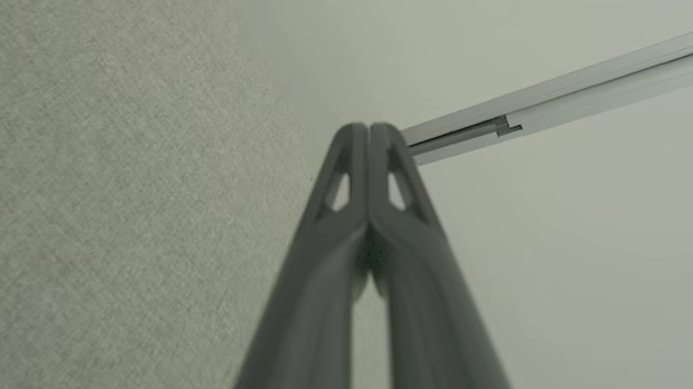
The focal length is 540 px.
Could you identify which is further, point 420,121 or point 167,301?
point 420,121

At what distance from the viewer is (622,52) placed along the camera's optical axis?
0.64 metres

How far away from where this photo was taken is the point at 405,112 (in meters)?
0.74

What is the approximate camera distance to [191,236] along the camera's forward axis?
25.6 centimetres

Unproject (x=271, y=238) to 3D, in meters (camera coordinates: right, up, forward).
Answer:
(-0.041, -0.023, 0.313)

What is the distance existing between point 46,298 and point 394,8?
0.57 meters

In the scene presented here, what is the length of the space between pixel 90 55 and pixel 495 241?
2.347 ft

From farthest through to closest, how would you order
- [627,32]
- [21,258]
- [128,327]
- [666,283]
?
[666,283] > [627,32] > [128,327] > [21,258]

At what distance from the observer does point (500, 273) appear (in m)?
0.88

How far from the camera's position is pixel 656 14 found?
60.8 centimetres

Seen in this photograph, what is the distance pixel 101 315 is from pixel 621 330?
893mm

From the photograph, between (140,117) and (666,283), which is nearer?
(140,117)

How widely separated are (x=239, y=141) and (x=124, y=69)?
8.3 centimetres

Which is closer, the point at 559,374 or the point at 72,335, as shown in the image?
the point at 72,335

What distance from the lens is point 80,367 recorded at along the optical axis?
193 millimetres

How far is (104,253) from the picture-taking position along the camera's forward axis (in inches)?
8.32

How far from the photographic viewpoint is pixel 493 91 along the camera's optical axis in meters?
0.70

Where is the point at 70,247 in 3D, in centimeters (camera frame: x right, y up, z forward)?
(-9.6, -1.8, 19.9)

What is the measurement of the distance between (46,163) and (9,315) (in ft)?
0.17

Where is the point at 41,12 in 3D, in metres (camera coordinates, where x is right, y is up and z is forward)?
(-0.122, 0.072, 0.211)

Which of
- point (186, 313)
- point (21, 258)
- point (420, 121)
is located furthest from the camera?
point (420, 121)

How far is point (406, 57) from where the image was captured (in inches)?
27.53

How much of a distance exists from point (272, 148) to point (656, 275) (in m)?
0.72
